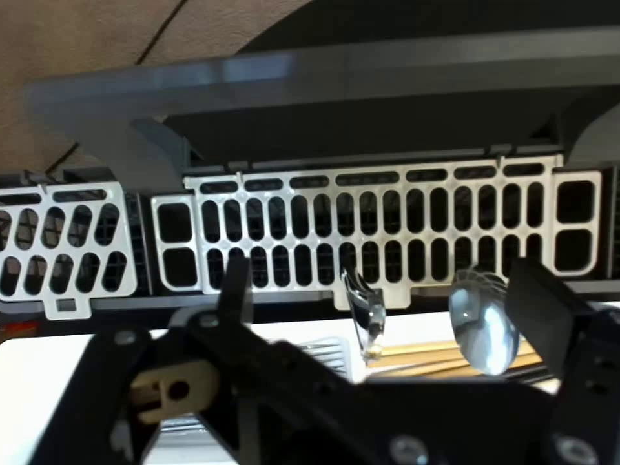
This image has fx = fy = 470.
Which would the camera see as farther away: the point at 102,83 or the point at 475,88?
the point at 102,83
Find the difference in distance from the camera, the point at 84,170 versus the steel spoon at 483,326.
4.9 cm
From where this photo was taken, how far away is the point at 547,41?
13.2 cm
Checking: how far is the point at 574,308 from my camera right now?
12.8 cm
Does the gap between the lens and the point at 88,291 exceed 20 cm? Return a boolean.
true
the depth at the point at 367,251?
25.7 cm
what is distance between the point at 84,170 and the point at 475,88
20.8 cm
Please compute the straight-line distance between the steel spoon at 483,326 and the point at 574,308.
8.4 cm
